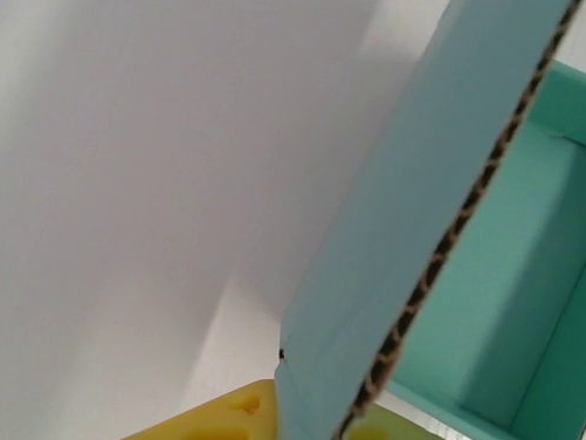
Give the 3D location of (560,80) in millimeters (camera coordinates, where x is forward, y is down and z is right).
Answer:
(202, -60, 116)

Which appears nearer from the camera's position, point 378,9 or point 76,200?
point 76,200

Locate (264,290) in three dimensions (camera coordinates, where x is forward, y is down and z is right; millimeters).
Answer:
(211, 33, -13)

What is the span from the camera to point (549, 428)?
0.194 metres

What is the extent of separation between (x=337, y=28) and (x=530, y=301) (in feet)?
0.536

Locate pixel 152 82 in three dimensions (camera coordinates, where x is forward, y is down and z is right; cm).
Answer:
(21.9, -6.6, -6.7)

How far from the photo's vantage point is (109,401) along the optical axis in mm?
198

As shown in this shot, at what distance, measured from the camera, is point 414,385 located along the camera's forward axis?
0.211 m

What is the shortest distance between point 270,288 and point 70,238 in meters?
0.094

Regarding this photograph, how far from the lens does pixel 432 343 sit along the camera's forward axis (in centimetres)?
21.5

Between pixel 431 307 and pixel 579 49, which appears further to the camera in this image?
pixel 579 49

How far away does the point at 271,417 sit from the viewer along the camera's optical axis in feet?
0.240

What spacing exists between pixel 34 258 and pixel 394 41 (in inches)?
7.94

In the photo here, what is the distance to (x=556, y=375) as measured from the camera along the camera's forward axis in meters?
0.205

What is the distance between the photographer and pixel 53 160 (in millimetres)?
209

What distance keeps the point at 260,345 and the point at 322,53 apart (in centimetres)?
14.4

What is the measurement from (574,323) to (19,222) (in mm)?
258

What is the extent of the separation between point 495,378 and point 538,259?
61 millimetres

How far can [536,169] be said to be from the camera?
0.756 feet

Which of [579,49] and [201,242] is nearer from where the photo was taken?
[201,242]

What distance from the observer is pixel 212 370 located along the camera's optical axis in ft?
0.669
